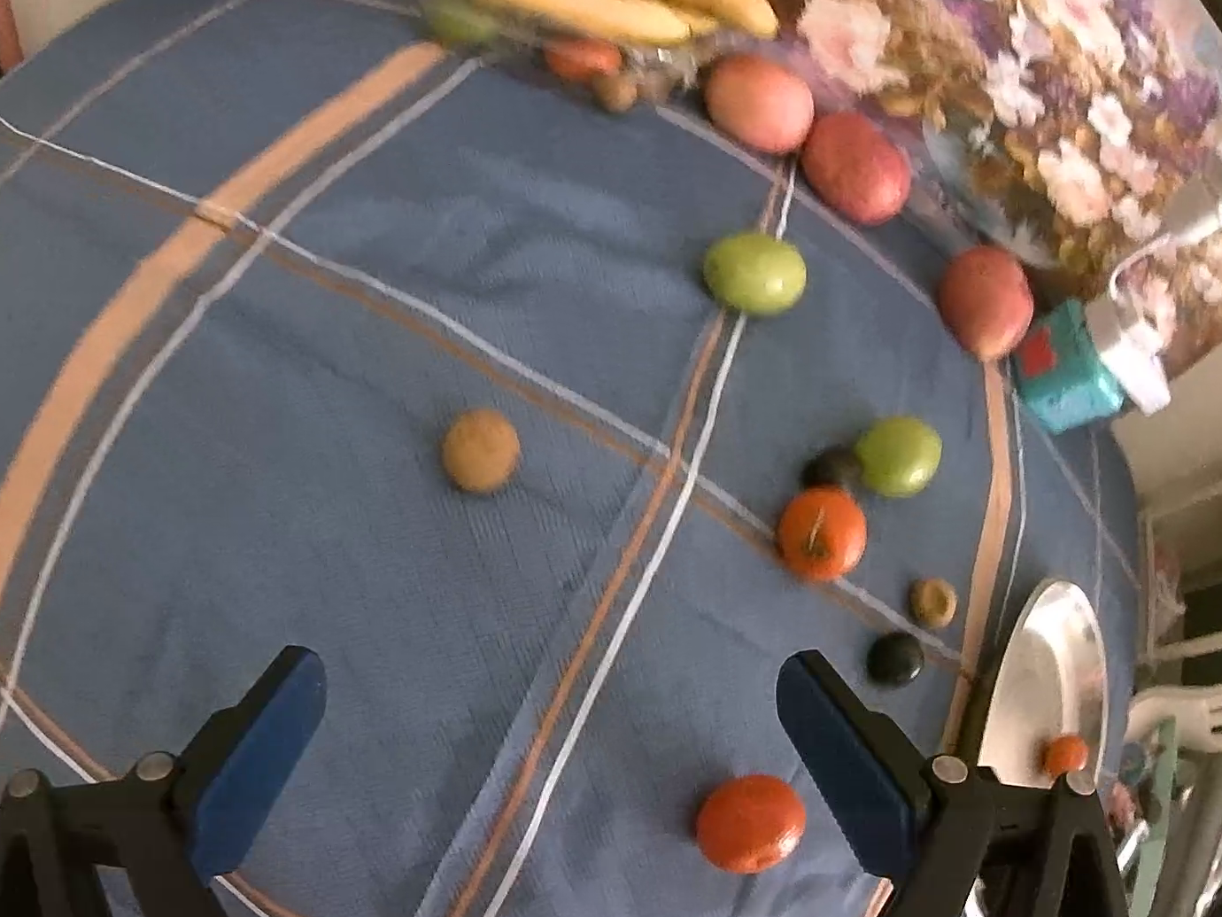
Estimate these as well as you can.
Query: If the robot picked up the orange @ 751,825, would it need to carry it left or right to reach the small brown fruit @ 481,453? Answer in JSON.
Result: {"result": "left"}
Query: Is the 5cm opening of the gripper too small for the small brown fruit @ 481,453? Answer in JSON.
Result: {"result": false}
Query: Compared with the small brown fruit @ 481,453, is the orange @ 751,825 down or up in the picture? Answer in JSON.
Result: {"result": "down"}
